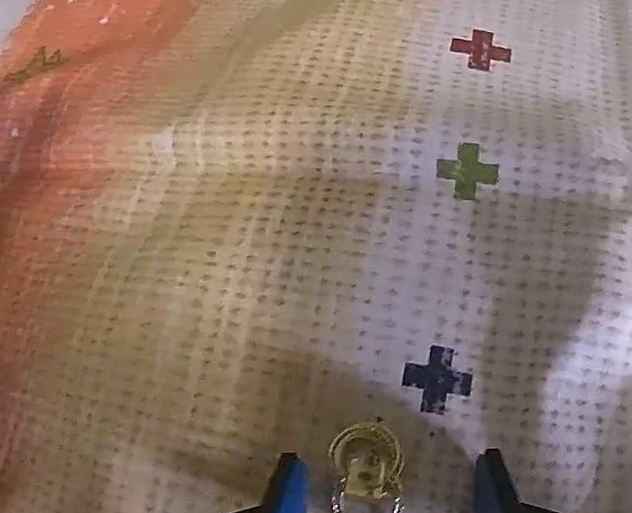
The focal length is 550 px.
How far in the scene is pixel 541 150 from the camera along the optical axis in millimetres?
144

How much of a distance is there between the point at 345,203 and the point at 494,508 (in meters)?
0.088

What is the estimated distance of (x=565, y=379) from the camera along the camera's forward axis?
0.115 m

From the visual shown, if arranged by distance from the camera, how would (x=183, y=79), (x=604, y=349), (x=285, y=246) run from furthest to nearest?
(x=183, y=79) → (x=285, y=246) → (x=604, y=349)

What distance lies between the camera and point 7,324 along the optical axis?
15.5 cm

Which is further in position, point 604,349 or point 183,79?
point 183,79

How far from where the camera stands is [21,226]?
0.567ft

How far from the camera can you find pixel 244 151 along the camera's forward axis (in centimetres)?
16.3

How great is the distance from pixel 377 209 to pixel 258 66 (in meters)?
0.073

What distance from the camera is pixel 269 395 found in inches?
5.06

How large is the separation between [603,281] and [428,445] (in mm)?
59

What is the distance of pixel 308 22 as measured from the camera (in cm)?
18.9

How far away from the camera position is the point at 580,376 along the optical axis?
11.4cm

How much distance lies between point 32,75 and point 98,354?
5.77 inches

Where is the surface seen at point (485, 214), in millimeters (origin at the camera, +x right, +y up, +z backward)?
(44, 12, -138)

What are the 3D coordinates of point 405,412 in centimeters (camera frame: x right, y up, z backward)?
(2.0, -3.5, -12.0)

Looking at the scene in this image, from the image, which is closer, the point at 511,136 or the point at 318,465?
the point at 318,465

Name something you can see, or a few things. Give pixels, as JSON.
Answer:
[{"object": "small ring", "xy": [367, 483]}]
